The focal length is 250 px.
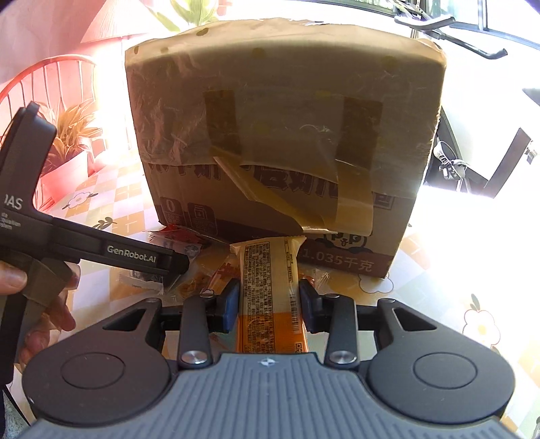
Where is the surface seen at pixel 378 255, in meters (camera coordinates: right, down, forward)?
(0.105, 0.031, 0.222)

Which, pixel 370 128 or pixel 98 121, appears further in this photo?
pixel 98 121

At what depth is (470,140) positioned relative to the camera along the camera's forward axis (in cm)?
85.8

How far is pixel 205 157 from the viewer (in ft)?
0.724

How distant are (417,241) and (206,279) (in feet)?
0.853

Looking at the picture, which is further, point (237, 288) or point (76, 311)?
point (76, 311)

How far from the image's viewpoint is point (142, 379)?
1.75 inches

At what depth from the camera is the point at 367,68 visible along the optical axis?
0.133m

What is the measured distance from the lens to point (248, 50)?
0.486 feet

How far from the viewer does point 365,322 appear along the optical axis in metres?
0.087

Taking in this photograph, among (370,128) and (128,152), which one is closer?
(370,128)

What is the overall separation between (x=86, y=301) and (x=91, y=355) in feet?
0.786

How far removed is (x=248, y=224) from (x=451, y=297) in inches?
9.25

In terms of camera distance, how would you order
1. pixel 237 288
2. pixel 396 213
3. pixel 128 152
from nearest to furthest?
pixel 237 288
pixel 396 213
pixel 128 152

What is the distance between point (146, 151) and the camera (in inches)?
9.67

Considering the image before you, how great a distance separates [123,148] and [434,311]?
735 mm

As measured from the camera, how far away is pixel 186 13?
1.742 ft

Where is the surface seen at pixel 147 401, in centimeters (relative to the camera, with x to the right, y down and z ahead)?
(-2.5, 3.7, 3.9)

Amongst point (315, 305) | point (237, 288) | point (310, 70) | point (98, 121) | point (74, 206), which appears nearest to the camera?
point (315, 305)

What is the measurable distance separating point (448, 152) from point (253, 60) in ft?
2.521

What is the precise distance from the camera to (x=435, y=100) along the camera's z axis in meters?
0.129

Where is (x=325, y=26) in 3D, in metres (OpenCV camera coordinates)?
(0.038, -0.128, 0.124)

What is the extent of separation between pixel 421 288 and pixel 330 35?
0.247m
